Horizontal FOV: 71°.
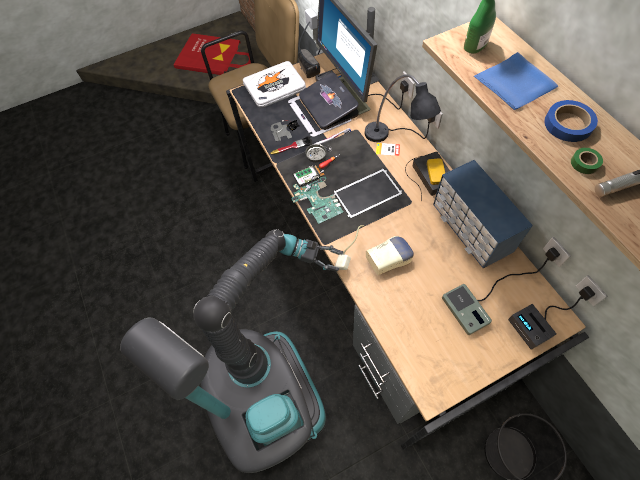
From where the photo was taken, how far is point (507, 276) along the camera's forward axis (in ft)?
5.33

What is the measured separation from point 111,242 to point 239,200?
0.79 m

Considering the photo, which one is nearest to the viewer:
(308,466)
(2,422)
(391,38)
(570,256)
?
(570,256)

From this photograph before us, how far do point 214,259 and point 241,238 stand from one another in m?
0.20

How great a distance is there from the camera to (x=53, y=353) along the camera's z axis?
235.3cm

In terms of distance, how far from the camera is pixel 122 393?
2237 mm

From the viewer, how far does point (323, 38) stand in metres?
2.04

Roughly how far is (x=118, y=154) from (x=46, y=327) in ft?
3.89

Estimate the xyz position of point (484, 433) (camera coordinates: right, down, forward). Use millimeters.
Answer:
(753, 886, 2068)

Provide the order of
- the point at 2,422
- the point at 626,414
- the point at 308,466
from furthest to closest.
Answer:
1. the point at 2,422
2. the point at 308,466
3. the point at 626,414

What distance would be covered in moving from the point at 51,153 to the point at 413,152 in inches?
96.90

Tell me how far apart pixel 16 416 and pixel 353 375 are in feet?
5.45

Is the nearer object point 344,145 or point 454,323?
point 454,323

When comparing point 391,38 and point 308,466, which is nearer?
point 391,38

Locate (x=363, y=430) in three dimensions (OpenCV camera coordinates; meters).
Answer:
(0.202, 0.886, 2.100)

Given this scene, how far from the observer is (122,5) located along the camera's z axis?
3060 mm

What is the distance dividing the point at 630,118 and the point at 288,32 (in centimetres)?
158.0

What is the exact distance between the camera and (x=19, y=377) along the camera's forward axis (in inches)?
90.61

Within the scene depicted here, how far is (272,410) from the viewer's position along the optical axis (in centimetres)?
163.1

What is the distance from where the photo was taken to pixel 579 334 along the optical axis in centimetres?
161.3

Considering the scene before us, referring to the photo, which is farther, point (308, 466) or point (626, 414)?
point (308, 466)

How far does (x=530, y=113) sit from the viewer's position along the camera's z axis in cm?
113.1

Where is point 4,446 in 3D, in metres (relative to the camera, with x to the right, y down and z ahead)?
(-1.499, 0.981, 2.146)
